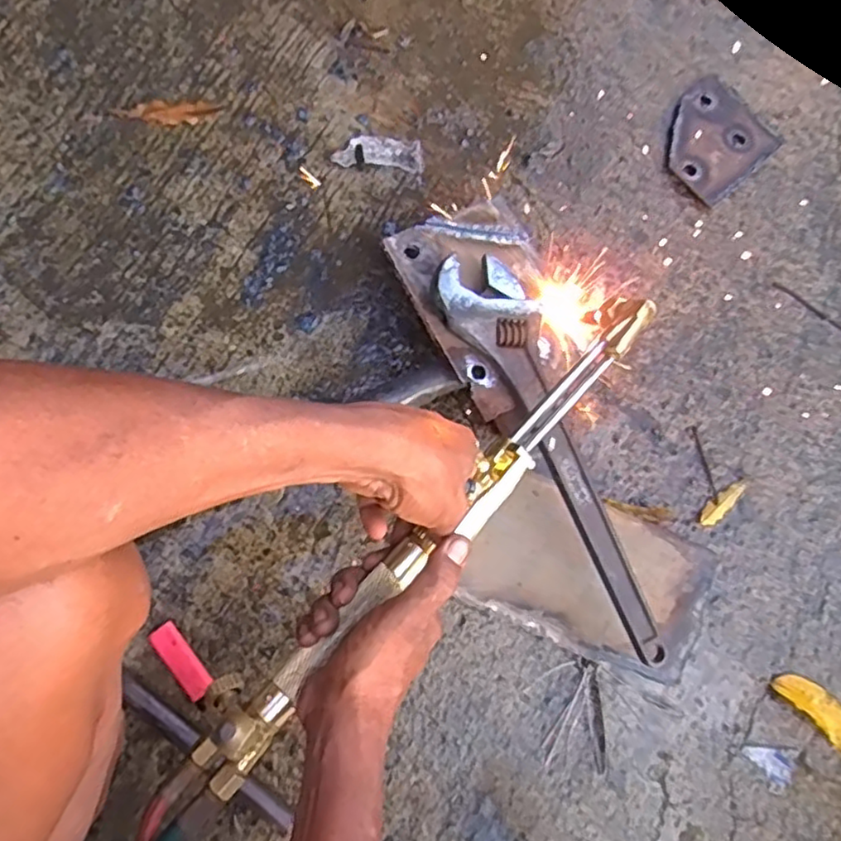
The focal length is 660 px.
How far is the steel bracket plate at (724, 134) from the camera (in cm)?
72.7
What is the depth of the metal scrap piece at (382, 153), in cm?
69.1
